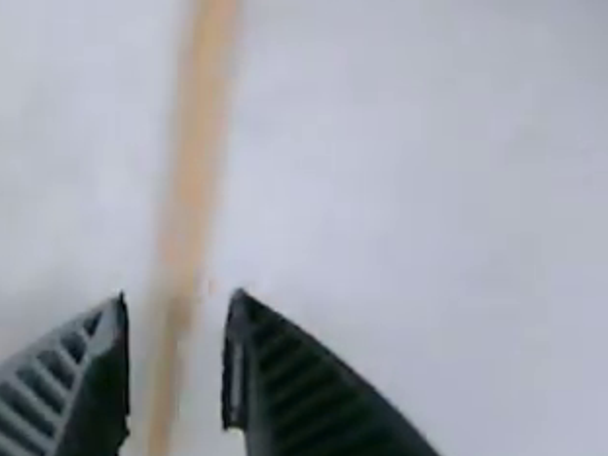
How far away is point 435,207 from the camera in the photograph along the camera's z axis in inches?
5.76

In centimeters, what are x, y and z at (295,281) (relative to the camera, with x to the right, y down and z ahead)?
(-0.2, 0.9, 14.8)

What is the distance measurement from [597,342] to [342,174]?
0.202ft

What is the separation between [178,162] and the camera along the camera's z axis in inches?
5.15

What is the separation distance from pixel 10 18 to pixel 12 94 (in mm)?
11

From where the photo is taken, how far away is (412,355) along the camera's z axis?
0.163m

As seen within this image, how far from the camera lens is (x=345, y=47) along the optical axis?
0.416ft

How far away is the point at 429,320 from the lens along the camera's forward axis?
0.524ft

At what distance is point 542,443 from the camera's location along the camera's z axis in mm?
182

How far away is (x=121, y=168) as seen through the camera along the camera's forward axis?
0.129 m

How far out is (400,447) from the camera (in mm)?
106

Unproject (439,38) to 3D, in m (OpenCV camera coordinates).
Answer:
(0.019, -0.027, 0.129)

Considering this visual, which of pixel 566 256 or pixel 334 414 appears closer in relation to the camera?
pixel 334 414

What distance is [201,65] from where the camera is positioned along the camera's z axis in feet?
0.403

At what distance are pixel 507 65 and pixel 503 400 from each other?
6.8 cm

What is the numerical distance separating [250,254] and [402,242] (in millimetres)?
25

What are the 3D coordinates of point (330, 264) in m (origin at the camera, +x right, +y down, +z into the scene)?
(0.004, 0.006, 0.148)

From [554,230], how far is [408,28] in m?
0.046

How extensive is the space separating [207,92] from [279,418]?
4.6cm

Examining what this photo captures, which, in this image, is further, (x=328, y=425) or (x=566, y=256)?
(x=566, y=256)
